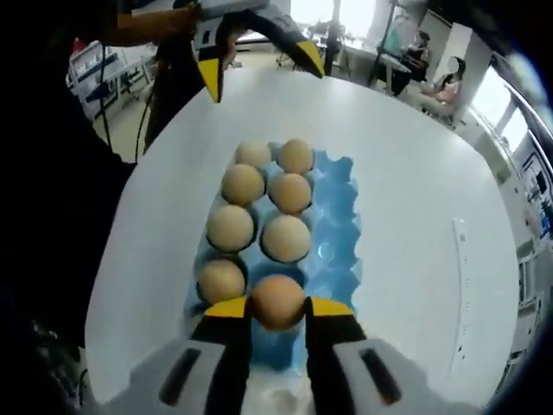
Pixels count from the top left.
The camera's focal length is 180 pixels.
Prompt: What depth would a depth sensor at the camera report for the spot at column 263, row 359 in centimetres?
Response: 11.2 cm

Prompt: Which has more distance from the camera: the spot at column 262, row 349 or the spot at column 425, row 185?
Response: The spot at column 425, row 185

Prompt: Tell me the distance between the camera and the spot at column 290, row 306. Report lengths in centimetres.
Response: 10.0 cm

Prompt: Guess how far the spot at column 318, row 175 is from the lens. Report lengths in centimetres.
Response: 18.6 cm

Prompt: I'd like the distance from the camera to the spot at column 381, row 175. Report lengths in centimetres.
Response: 24.4 cm

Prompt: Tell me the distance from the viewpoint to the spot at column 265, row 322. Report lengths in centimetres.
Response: 9.7 cm

